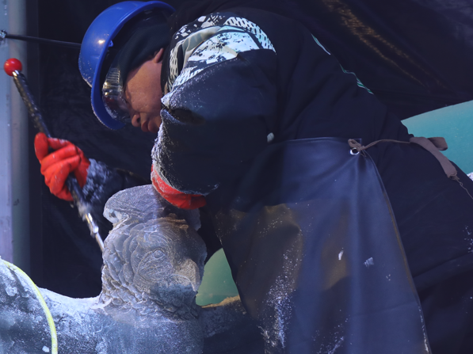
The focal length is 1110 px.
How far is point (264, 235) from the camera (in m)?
2.385
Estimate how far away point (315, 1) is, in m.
3.317
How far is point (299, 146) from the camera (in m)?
2.367
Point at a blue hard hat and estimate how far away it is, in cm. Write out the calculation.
Location: (102, 48)
Edge pixels: (92, 110), (128, 1)
Apparent span = sqrt((128 - 92)**2 + (110 - 1)**2) = 115 px
Physical span ~ 27.7 cm
Distance from the camera = focal length * physical span / apparent span = 1110 * 27.7 / 115 = 267.4 cm
